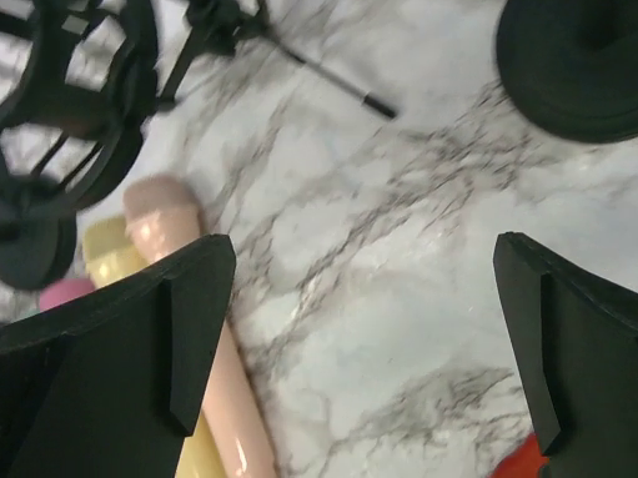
Would you say the tripod mount at pixel (606, 34) is less than 30 cm from the gripper's fingertips? Write 1 for yes and 0 for no.
1
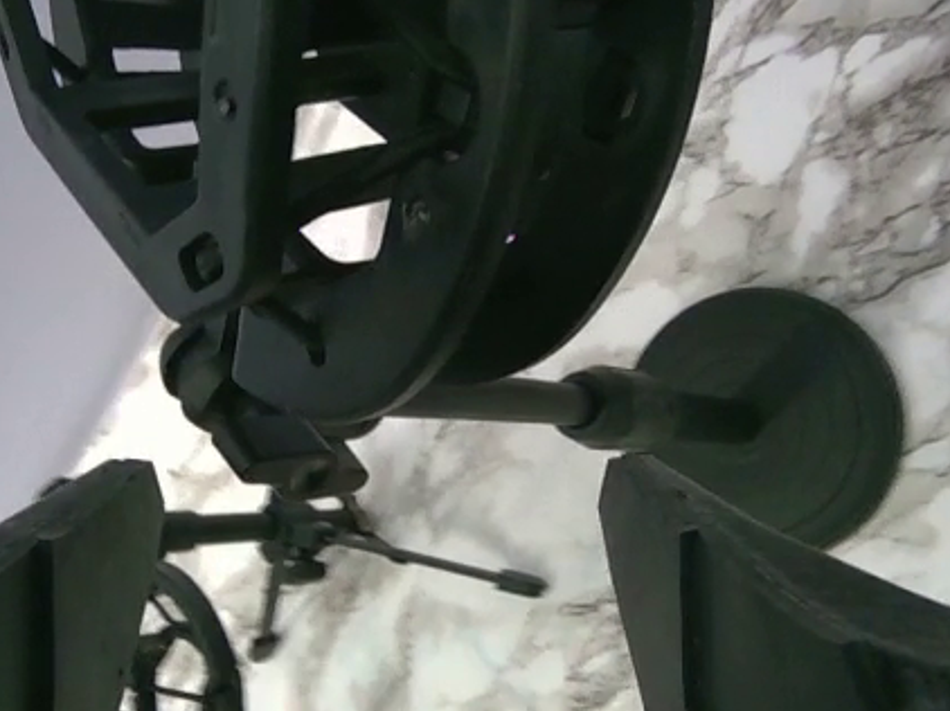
Would you say the tripod stand at pixel (291, 529) is less than 53 cm from the gripper's fingertips? Write 1 for yes and 0 for no.
1
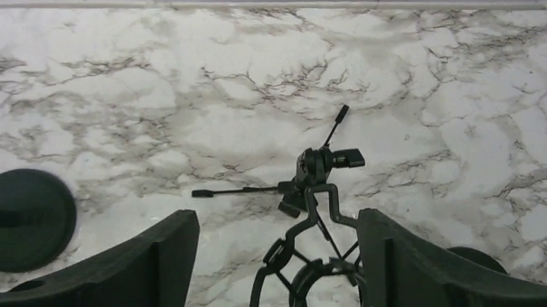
Would you say the black disc at pixel (37, 202) is less than 70 cm from the gripper's fingertips? Write 1 for yes and 0 for no.
1
